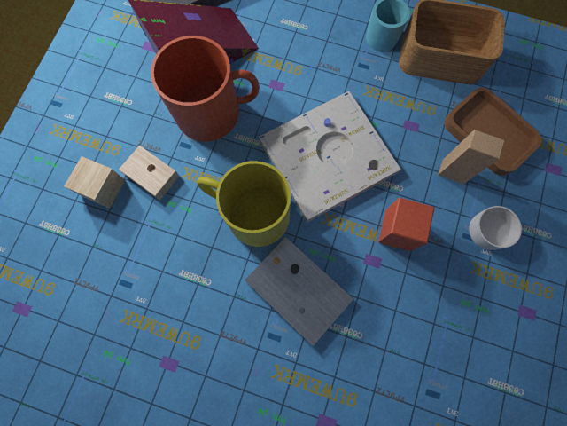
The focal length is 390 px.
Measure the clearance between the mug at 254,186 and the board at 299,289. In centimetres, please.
0.5
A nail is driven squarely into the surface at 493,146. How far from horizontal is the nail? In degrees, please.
90
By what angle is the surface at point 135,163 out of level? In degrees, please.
0
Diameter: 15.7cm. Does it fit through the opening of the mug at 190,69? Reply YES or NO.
NO
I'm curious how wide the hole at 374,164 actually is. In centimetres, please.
1.6
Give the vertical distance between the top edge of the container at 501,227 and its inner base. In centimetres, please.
2.4
